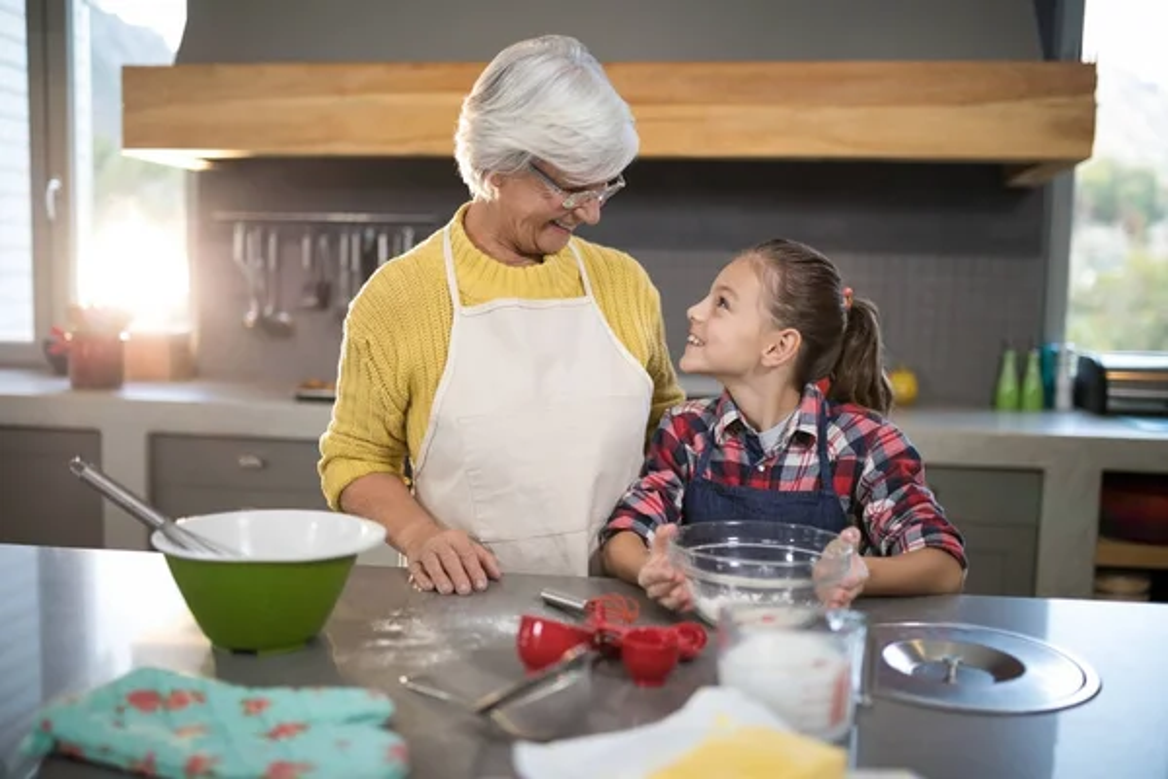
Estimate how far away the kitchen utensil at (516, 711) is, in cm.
100.8
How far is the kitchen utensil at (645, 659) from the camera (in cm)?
107.7
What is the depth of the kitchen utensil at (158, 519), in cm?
112.7
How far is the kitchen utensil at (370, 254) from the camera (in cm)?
359.0
